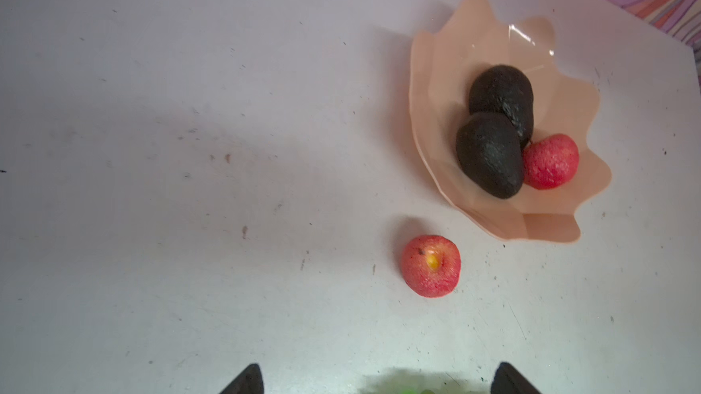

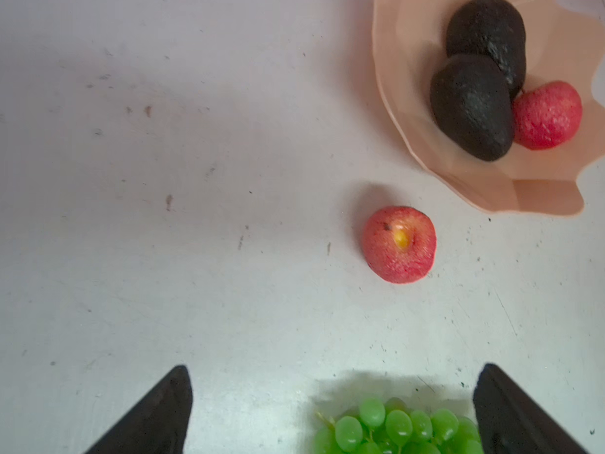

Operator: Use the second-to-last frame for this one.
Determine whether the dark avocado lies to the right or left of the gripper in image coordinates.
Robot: right
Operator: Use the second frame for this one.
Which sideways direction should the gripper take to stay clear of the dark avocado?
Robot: left
